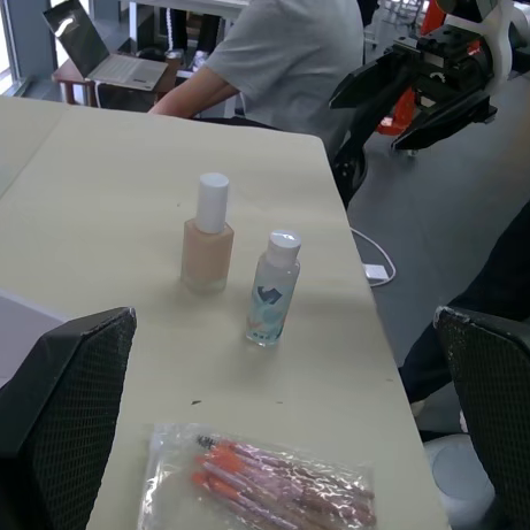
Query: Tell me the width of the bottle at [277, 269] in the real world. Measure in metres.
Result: 0.029 metres.
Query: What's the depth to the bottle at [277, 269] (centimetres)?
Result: 32.6 centimetres.
